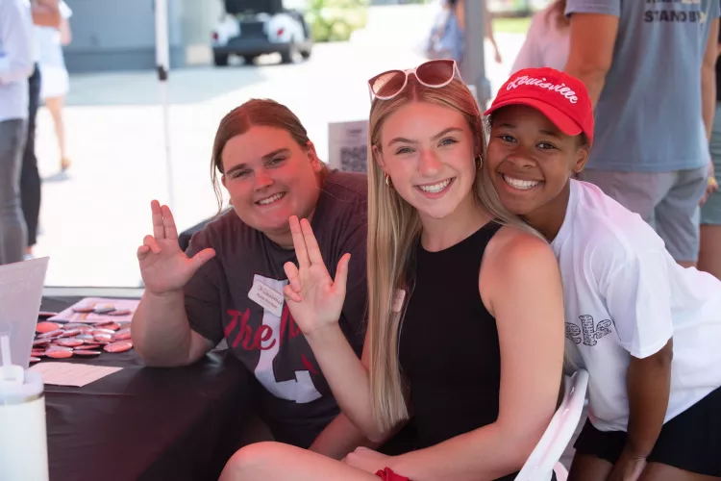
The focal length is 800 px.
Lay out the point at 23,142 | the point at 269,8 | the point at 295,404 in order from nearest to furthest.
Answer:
the point at 295,404 → the point at 23,142 → the point at 269,8

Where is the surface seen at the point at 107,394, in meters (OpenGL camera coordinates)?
(-0.54, -0.33, -1.68)

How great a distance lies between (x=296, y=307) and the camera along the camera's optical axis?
5.04 feet

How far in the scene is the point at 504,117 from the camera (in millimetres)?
1489

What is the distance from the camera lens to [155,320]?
1.82 meters

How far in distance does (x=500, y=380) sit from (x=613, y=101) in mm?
1330

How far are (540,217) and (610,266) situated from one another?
0.20 metres

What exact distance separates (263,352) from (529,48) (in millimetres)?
1461

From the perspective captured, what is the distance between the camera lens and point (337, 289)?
1.51 meters

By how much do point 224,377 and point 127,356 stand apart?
1.01ft

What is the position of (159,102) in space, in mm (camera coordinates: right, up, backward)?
(-2004, 1373, -7922)

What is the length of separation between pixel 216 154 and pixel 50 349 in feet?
2.09

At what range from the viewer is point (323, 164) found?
6.92ft

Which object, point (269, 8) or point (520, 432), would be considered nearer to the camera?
point (520, 432)

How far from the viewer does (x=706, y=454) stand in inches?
59.2

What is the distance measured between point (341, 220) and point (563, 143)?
25.0 inches

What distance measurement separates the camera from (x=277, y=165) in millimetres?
1922

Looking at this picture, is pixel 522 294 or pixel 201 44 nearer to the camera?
pixel 522 294

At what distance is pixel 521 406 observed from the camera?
130cm

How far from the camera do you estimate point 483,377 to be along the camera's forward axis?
1.42m

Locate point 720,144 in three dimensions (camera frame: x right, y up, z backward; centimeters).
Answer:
(141, 37, -311)

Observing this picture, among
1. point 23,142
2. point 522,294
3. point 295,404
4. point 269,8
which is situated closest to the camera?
point 522,294

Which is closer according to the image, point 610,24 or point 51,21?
point 610,24
